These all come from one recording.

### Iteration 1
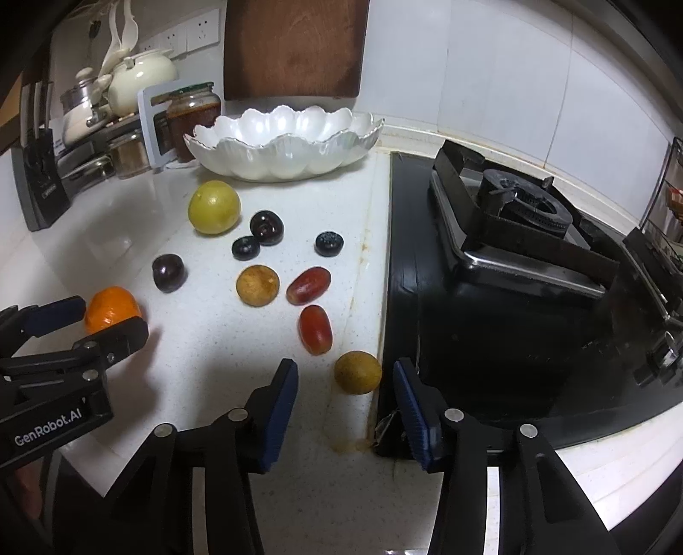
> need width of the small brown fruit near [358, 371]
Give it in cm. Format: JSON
{"value_cm": 2.3}
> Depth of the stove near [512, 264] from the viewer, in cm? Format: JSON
{"value_cm": 19.2}

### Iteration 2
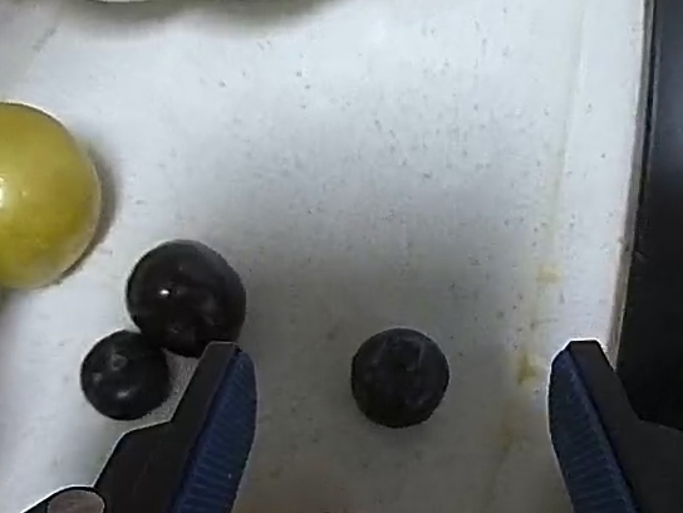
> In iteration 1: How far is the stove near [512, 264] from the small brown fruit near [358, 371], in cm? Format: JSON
{"value_cm": 16.7}
